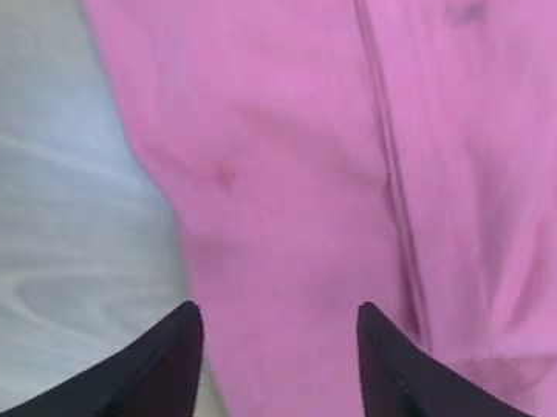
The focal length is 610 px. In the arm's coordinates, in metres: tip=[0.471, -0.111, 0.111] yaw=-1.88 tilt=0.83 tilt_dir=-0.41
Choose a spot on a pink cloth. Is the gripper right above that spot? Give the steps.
Pink cloth: at (418, 88)
Spot straight below the gripper: (263, 269)
Offset right in the picture ≈ 0.061 m
Offset up in the picture ≈ 0.070 m
Picture right, in the arm's axes = (cos(yaw), sin(yaw)) = (cos(-1.88), sin(-1.88)) = (-0.304, -0.953)
Picture up, in the arm's axes = (-sin(yaw), cos(yaw)) = (0.953, -0.304)
Move = offset right · picture right + offset up · picture up = 0.061 · (-0.304, -0.953) + 0.070 · (0.953, -0.304) = (0.048, -0.079) m
Target = tip + move = (0.471, -0.111) + (0.048, -0.079) = (0.519, -0.190) m
Distance to move = √(0.048² + (-0.079)²) = 0.092 m
Lined up (within 0.02 m)? 0.092 ≥ 0.02, so no
